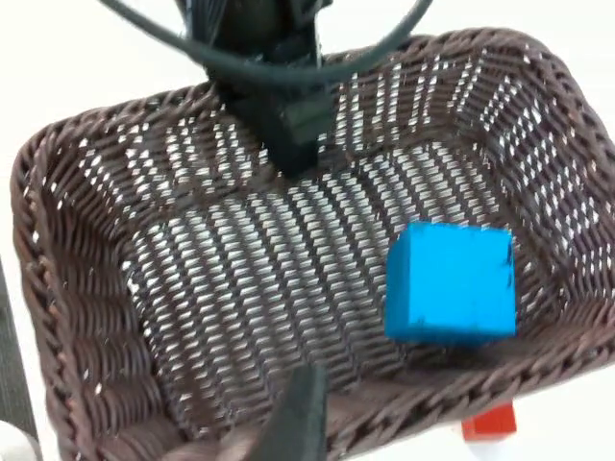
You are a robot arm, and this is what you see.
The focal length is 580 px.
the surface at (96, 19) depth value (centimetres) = 57
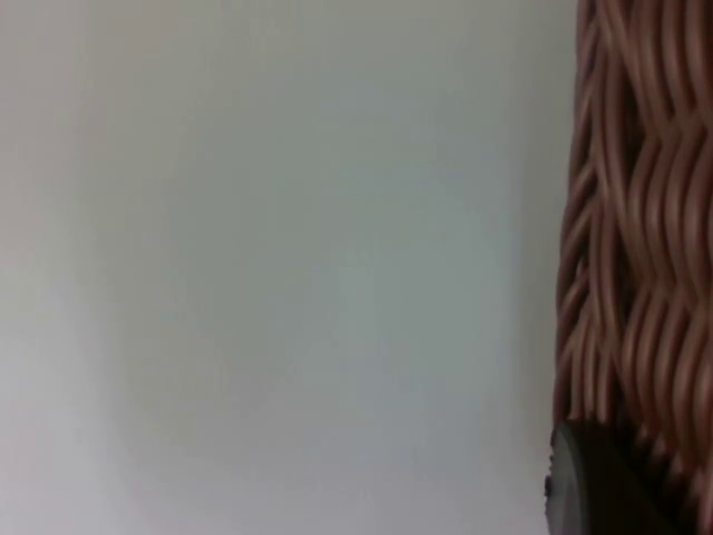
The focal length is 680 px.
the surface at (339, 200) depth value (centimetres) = 24
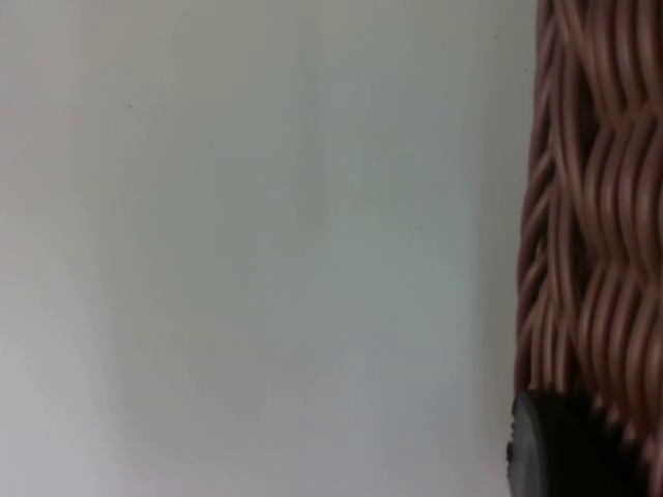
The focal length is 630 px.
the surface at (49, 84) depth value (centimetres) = 21
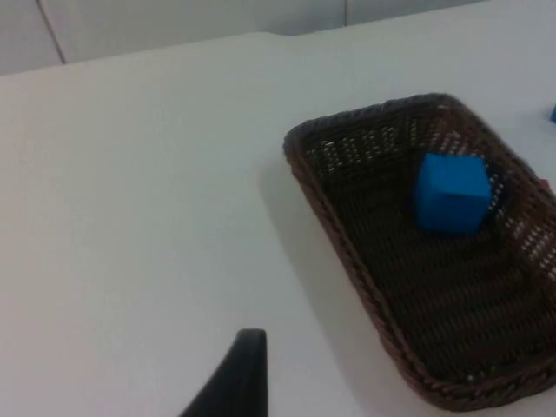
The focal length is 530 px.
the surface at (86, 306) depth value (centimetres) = 46
